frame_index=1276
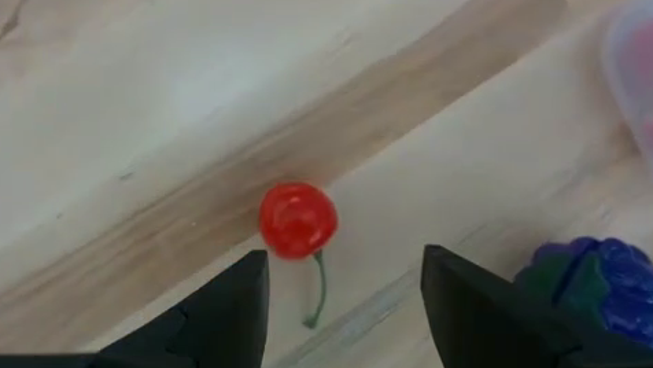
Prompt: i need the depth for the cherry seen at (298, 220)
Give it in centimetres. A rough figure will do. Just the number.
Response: 14

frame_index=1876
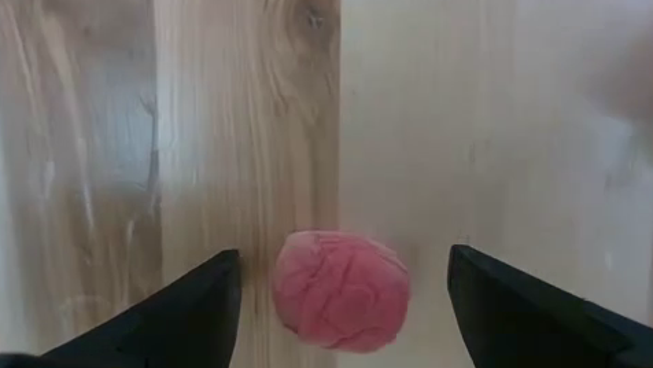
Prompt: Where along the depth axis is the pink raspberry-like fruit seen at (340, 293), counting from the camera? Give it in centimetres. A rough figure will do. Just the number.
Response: 9

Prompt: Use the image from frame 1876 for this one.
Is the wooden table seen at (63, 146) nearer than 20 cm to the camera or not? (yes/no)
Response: Yes

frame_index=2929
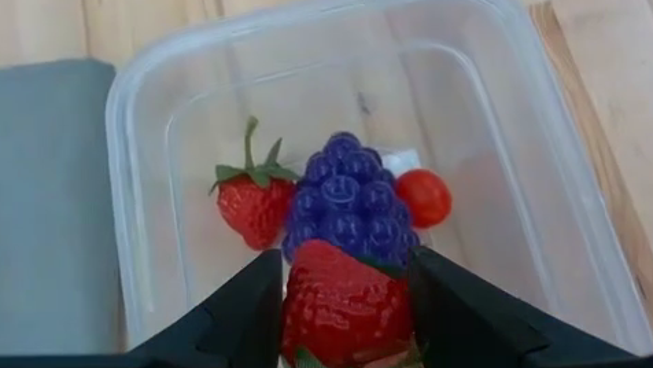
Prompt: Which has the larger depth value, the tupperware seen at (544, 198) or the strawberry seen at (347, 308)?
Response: tupperware

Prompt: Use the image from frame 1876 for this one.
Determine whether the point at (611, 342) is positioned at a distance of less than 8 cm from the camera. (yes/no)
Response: Yes

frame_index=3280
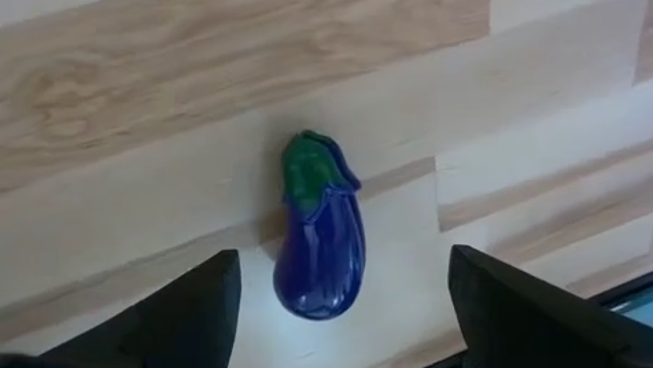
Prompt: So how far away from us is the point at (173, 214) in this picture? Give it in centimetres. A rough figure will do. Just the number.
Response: 17

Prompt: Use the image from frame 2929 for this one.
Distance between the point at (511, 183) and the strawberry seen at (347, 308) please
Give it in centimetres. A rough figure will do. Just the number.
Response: 7

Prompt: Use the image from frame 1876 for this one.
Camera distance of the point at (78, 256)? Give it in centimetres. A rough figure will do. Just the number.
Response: 10

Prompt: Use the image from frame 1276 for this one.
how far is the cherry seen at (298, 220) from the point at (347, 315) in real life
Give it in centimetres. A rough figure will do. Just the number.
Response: 5

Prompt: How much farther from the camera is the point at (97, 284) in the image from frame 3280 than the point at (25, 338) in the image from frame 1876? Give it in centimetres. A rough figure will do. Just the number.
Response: 6

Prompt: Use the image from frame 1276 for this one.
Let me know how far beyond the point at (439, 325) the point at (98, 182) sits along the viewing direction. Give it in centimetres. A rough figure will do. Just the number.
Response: 5

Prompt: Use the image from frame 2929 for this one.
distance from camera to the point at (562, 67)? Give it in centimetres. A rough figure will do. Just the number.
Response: 22

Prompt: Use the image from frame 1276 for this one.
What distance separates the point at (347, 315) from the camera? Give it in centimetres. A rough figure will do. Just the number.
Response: 17

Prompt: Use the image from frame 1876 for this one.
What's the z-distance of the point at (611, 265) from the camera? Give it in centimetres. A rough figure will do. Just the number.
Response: 12

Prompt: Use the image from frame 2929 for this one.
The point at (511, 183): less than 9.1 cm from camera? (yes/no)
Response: No

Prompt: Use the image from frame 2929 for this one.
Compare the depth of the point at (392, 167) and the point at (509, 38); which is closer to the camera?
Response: point at (509, 38)

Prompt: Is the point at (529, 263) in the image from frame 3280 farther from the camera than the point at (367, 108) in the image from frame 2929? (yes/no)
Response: Yes

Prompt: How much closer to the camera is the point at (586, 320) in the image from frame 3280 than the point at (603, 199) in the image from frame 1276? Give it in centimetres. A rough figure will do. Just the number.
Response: 11

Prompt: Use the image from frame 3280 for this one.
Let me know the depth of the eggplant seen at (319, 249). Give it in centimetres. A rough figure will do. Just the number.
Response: 16

